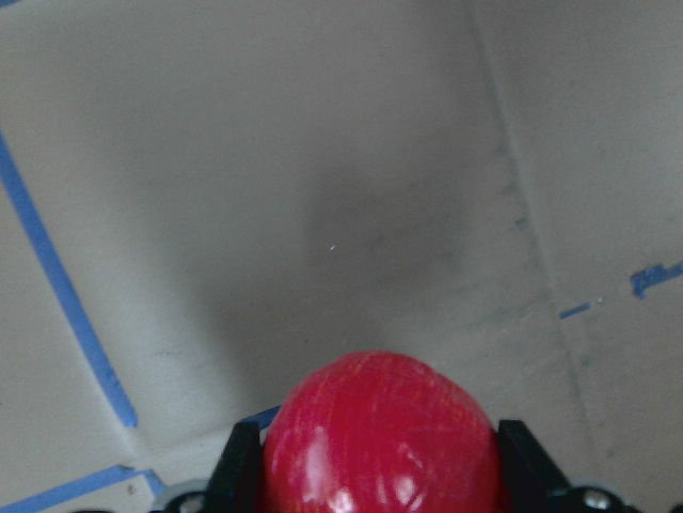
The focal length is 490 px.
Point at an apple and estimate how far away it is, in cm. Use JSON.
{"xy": [376, 433], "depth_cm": 12.7}
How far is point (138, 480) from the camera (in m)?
0.279
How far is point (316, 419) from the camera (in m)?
0.135
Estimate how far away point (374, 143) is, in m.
0.249
